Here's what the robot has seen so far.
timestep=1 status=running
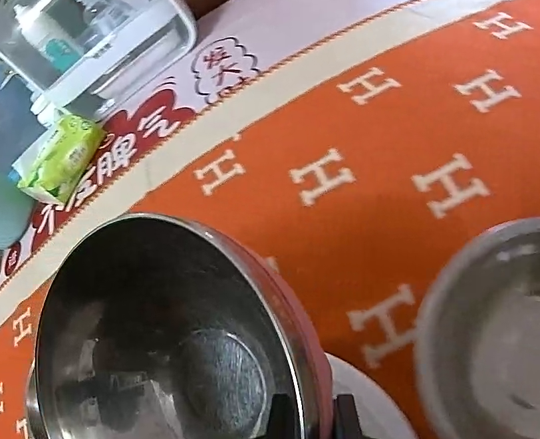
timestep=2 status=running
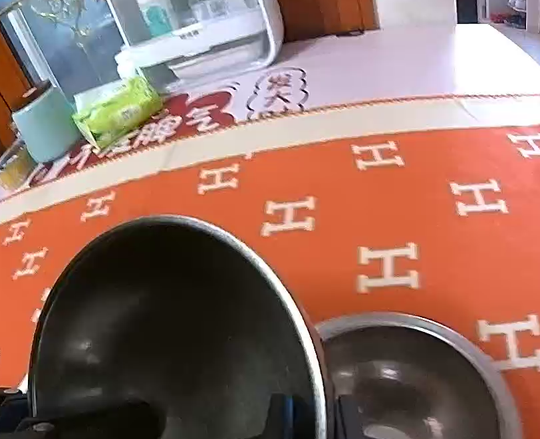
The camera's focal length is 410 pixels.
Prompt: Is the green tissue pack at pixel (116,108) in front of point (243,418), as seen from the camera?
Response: No

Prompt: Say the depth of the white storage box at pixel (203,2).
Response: About 61 cm.

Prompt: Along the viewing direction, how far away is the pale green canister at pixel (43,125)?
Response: Somewhere near 64 cm.

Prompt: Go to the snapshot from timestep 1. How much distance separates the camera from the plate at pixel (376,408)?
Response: About 22 cm from the camera.

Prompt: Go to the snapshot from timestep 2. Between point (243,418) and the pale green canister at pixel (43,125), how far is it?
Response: Around 69 cm, point to point.

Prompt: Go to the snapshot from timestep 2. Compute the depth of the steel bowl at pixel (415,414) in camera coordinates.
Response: It's 19 cm away.

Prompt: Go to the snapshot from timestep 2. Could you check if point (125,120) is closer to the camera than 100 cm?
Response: Yes

